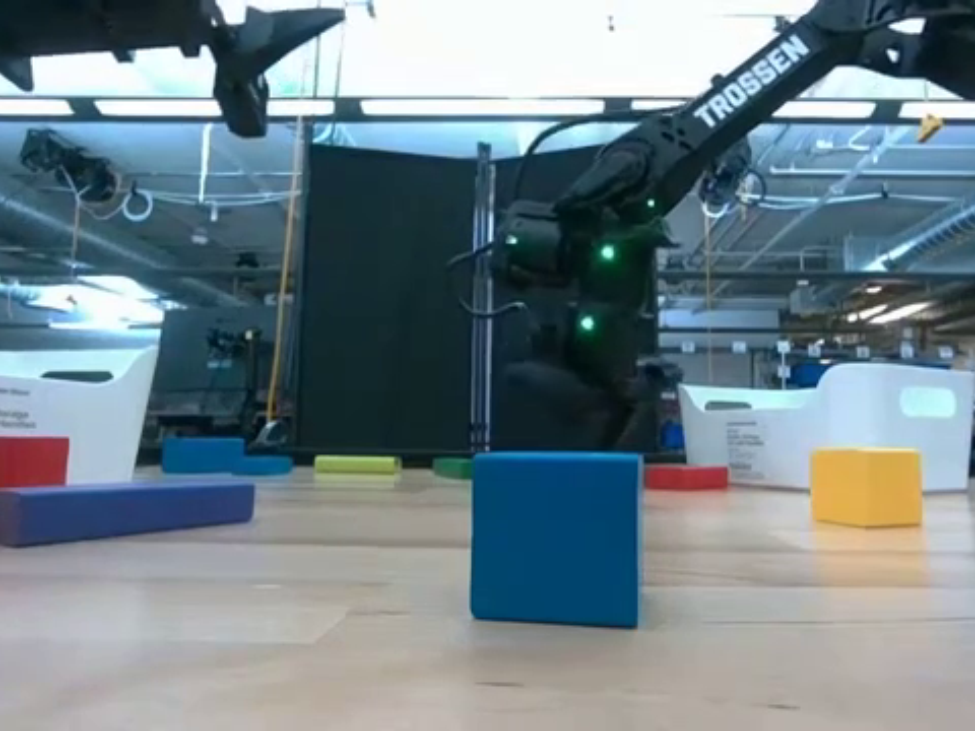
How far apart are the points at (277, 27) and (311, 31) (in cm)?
2.4
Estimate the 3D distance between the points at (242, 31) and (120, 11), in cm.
7.3
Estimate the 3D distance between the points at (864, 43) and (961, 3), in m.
0.079
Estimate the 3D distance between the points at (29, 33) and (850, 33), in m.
0.542
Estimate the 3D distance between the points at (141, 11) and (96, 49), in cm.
4.9
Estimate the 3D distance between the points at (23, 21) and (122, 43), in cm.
5.2
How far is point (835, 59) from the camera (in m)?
0.499
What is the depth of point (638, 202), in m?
0.518
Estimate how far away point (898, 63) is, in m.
0.508
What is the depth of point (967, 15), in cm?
42.7
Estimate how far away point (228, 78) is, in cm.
46.2
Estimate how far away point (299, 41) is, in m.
0.454
